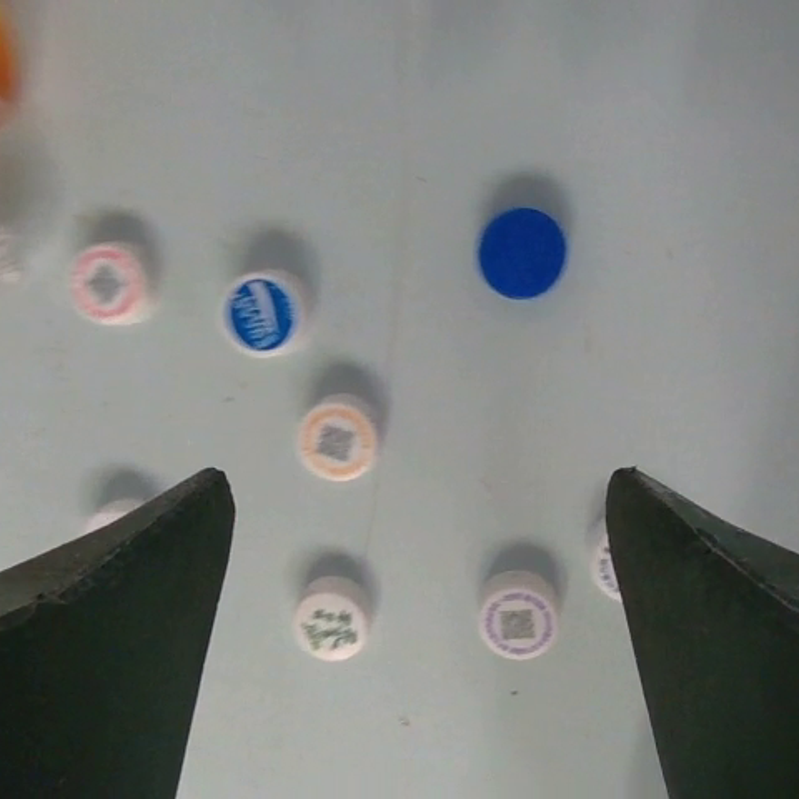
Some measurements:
spatial distance the white cap at (520, 615) to the small blue cap at (525, 242) (centimetres):
13
required jaw opening for the white cap at (520, 615) (centimetres):
3
the white cap at (520, 615) distance to camera (centimetres):
25
width of the small blue cap at (525, 242) in scene (centimetres):
3
